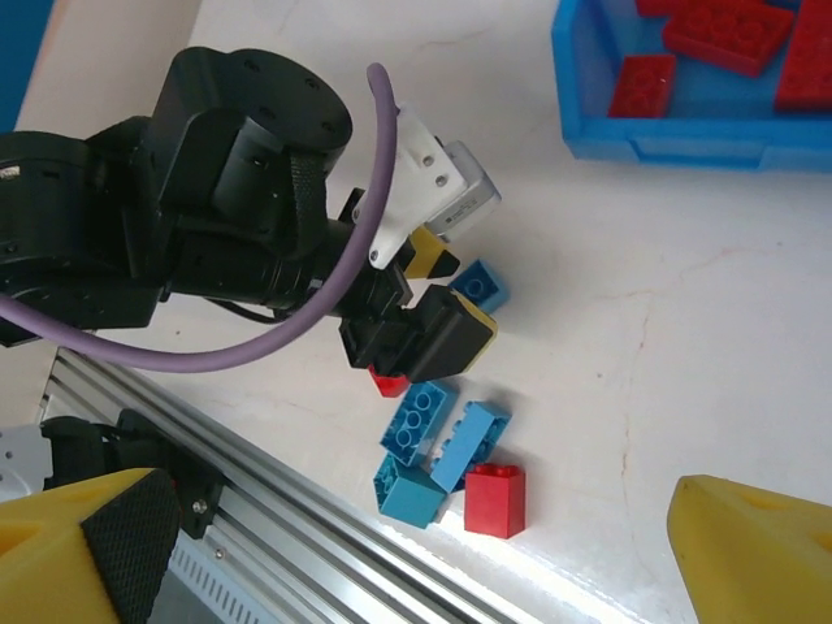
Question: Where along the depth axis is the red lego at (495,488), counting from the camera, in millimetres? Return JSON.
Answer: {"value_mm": 332}

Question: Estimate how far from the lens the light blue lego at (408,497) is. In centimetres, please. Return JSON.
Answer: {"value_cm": 37}

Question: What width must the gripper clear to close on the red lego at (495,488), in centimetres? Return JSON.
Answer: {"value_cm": 4}

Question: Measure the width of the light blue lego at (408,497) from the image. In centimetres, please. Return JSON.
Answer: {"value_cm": 4}

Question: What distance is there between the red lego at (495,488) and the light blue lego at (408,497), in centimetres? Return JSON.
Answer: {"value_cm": 7}

